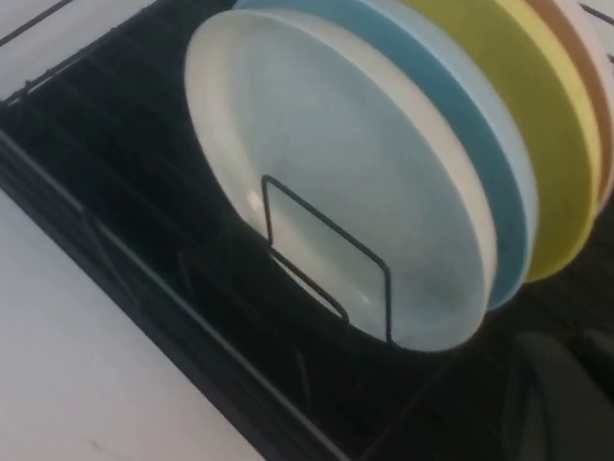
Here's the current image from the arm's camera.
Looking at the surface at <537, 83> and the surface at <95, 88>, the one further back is the surface at <95, 88>.
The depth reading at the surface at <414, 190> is 29.4 centimeters.
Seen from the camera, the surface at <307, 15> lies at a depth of 28.5 centimeters.
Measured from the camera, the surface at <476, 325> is 30.2 centimeters away.
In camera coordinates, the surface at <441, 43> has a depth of 26.8 centimeters.
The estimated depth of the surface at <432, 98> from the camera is 26.5 centimeters.
